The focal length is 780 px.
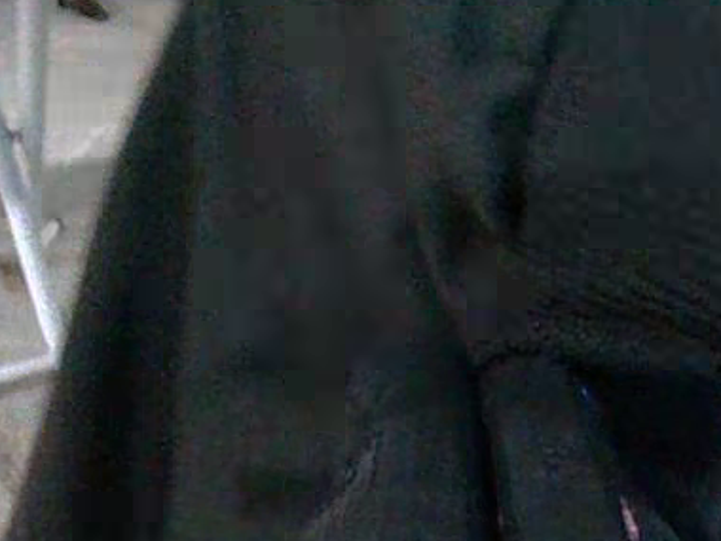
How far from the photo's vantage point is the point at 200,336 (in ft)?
0.443

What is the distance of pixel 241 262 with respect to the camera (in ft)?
0.420

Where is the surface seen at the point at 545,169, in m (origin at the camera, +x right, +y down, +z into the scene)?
(0.021, -0.011, 0.087)

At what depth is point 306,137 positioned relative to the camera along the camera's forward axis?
0.117 m

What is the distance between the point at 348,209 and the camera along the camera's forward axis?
0.375 feet

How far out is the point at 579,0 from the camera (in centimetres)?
8.8

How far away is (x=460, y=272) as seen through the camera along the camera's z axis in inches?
3.66

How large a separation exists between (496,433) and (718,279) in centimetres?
3.1

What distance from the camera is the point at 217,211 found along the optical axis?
0.128 meters

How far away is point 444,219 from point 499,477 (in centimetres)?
3.7

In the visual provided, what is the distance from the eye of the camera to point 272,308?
12.7 cm

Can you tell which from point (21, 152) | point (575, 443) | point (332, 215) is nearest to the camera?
point (575, 443)

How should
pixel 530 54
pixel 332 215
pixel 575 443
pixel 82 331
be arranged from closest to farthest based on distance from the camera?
pixel 575 443
pixel 530 54
pixel 332 215
pixel 82 331

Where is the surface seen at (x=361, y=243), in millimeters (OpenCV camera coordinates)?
(0, -4, 113)

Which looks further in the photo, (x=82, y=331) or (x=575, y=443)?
(x=82, y=331)

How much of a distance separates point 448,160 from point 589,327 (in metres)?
0.025

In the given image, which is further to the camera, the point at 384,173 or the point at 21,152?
the point at 21,152

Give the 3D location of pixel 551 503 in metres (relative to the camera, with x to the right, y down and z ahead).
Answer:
(0.016, 0.019, 0.062)

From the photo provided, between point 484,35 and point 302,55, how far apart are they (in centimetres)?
3.3

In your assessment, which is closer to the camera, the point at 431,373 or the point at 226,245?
the point at 431,373

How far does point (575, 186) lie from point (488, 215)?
10mm

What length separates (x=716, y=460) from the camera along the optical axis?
80 mm
